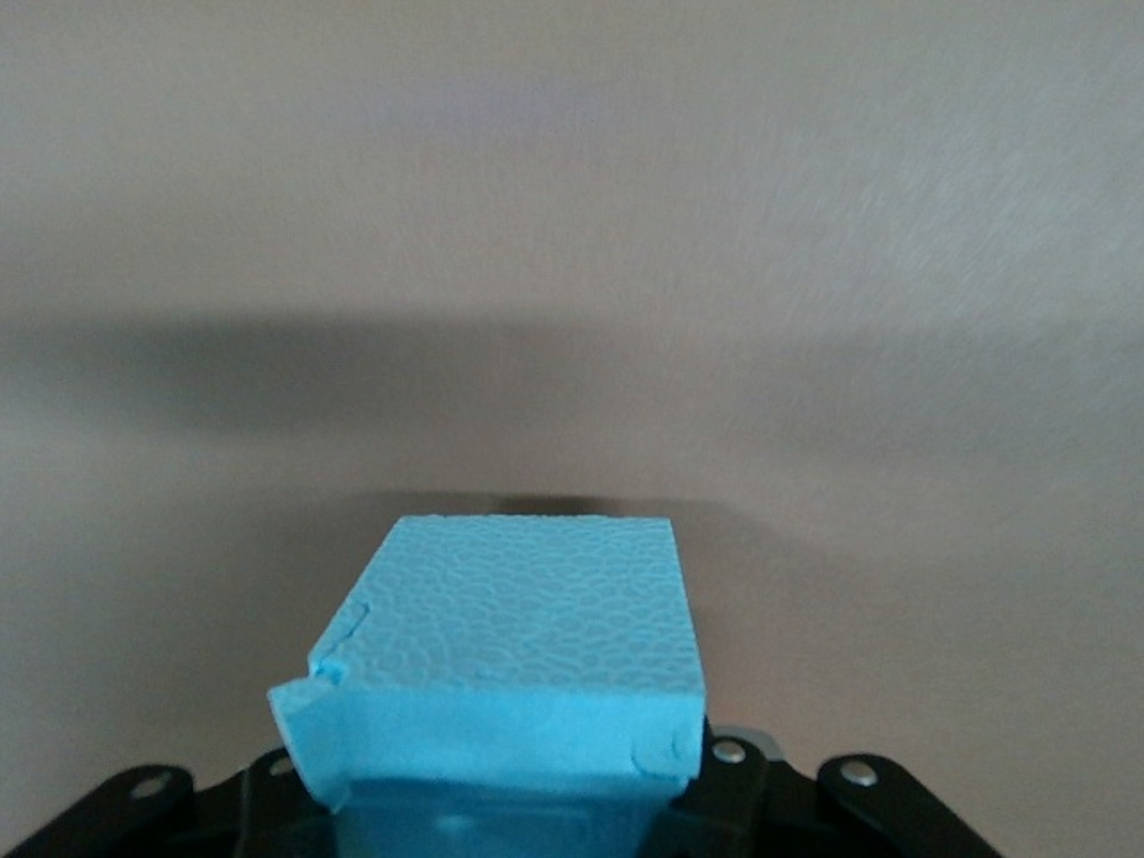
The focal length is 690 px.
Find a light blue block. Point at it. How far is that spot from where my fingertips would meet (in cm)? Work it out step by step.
Where the fingertips would meet: at (530, 683), depth ≈ 16.4 cm
Light blue block: at (503, 651), depth ≈ 10.2 cm
Forward = object depth − fingertip depth = 10.2 − 16.4 = -6.2 cm
Right of the fingertips ≈ 0.0 cm
Down from the fingertips ≈ -2.7 cm
Distance = √(forward² + right² + down²) = √((-6.2)² + 0.0² + (-2.7)²) = 6.8 cm
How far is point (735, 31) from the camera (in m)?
0.156
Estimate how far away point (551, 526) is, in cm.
14.7
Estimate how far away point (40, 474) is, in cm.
19.7
